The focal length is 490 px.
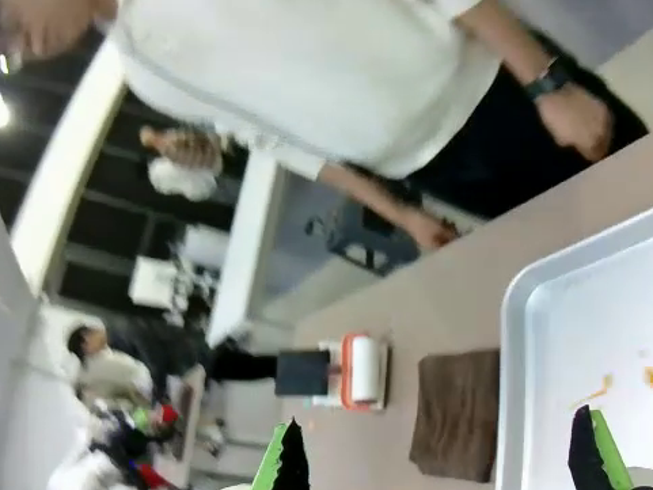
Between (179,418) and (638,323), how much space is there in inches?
89.28

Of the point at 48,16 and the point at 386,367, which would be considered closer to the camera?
the point at 48,16

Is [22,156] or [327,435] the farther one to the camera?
[22,156]

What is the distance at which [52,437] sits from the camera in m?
4.748

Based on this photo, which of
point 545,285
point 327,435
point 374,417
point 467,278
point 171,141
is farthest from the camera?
point 171,141

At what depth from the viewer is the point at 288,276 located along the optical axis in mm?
3850

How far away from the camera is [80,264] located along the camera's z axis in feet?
18.681

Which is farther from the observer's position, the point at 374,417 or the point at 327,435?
the point at 327,435

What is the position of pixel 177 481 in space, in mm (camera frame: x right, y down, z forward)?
(-730, 1126, 2128)

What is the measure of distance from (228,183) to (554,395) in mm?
5216

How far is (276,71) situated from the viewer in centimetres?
61.3

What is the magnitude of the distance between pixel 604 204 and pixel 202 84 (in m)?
0.529

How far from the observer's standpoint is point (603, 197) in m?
0.479

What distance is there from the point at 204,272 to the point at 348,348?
15.818 ft

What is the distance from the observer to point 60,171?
5479 millimetres

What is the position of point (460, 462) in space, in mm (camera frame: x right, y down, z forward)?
(161, 258, 538)

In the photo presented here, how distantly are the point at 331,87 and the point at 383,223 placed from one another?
1.775 m

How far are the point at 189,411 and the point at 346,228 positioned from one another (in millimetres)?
1141

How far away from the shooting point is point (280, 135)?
0.762 m

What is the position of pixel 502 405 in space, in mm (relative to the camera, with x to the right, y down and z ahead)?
(191, 171, 492)

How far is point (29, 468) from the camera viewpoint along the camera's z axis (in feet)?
14.822

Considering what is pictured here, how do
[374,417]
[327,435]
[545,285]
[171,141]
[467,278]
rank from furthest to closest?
[171,141], [327,435], [374,417], [467,278], [545,285]

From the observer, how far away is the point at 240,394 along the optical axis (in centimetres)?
414.5
